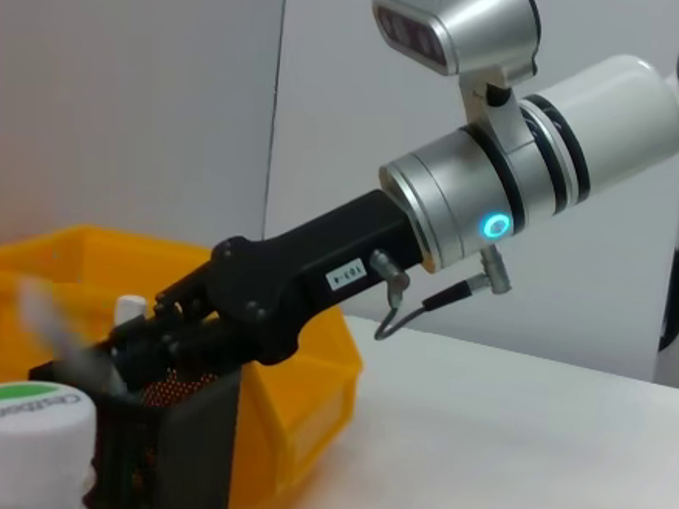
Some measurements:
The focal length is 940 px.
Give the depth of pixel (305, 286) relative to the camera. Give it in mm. roughly 435 mm
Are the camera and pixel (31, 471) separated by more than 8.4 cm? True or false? true
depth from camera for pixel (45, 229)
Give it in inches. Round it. roughly 26 in
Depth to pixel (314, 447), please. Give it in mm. roughly 549 mm
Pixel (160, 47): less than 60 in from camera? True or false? true
